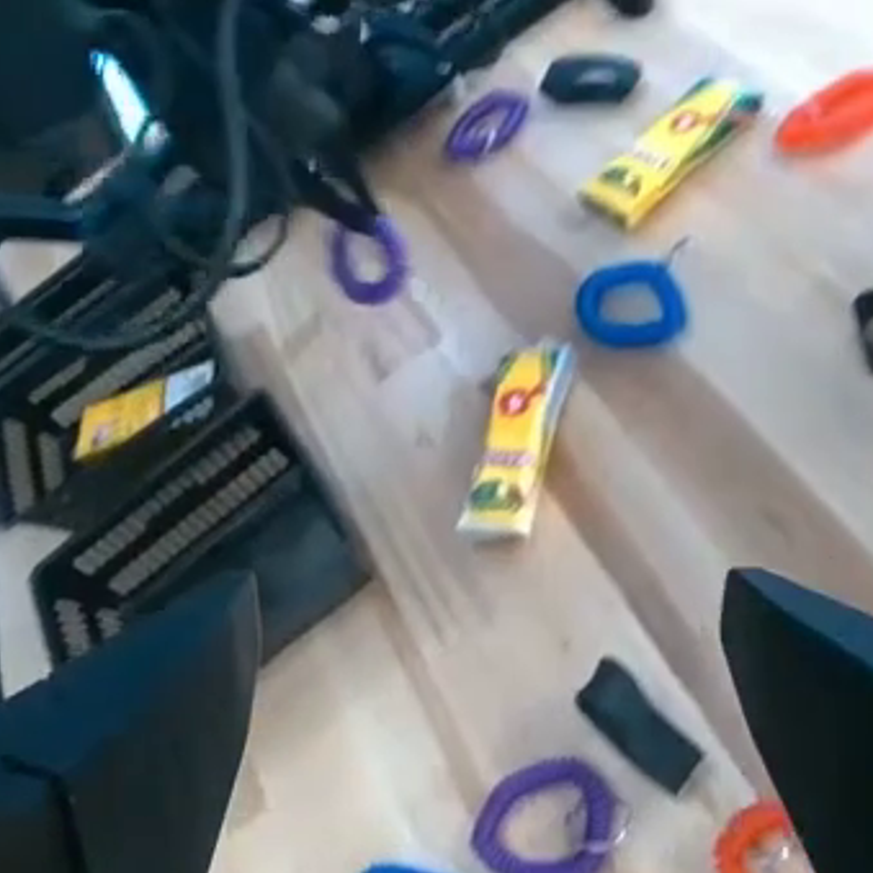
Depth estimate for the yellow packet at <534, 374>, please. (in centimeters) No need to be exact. About 39 centimeters.
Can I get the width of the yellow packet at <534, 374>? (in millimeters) About 29 millimeters.
